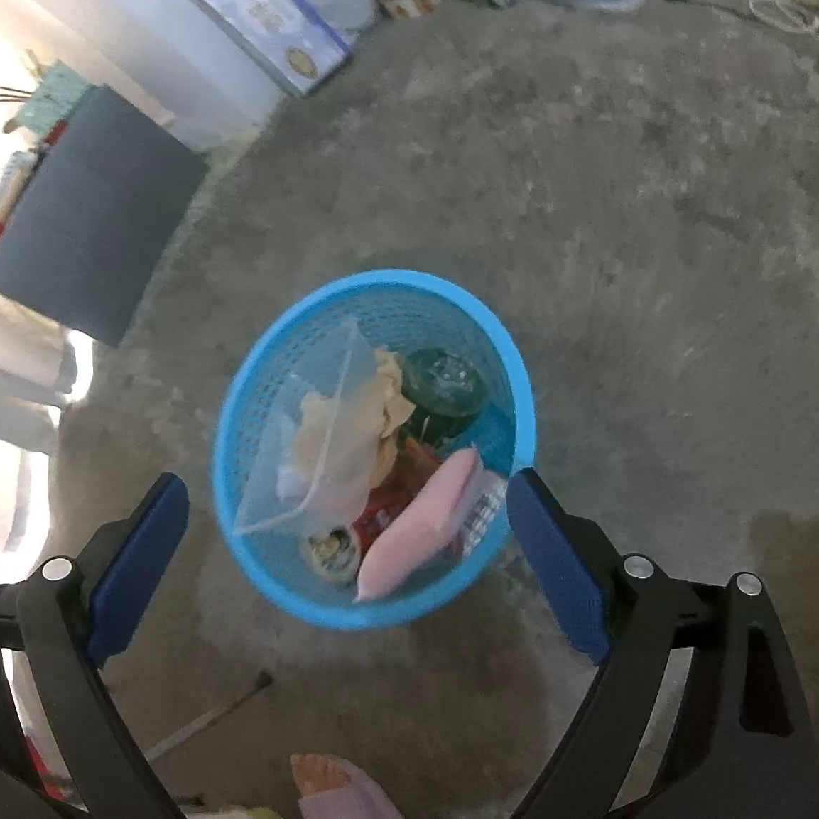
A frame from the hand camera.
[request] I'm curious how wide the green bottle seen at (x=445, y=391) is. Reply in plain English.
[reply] Around 59 millimeters, I'd say.
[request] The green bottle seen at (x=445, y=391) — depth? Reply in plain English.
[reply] That's 304 millimeters.
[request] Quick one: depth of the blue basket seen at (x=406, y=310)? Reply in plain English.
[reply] 328 millimeters or so.
